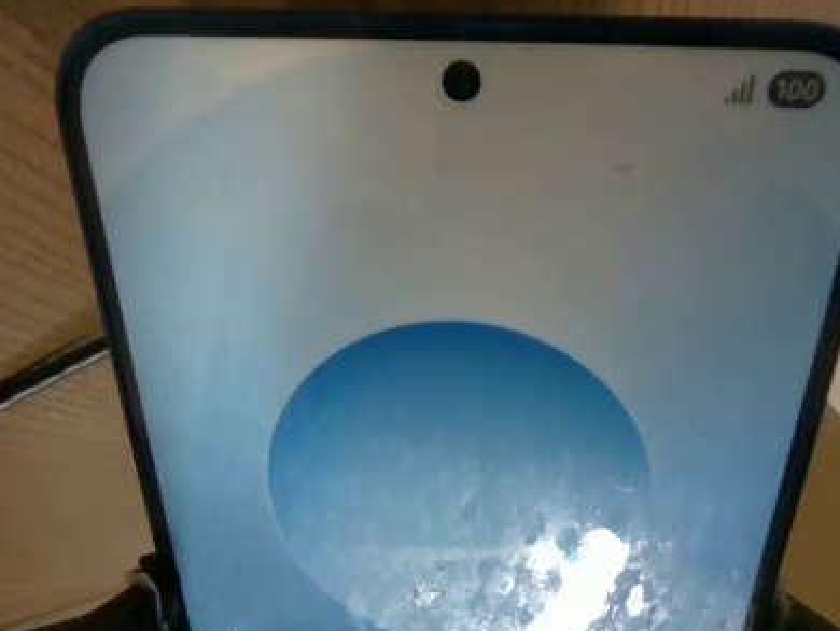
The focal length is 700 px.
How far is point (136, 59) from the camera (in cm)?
6.5
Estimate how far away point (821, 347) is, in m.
0.074
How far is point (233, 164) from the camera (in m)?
0.069
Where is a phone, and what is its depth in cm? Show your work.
Position in the image: (477, 237)
Opposite edges: (121, 385), (825, 392)
Apparent size = √((825 − 121)² + (392 − 385)²) = 704 px
Real size ≈ 7.8 cm
Depth = focal length × real size ÷ apparent size = 700 × 7.8 ÷ 704 = 7.8 cm
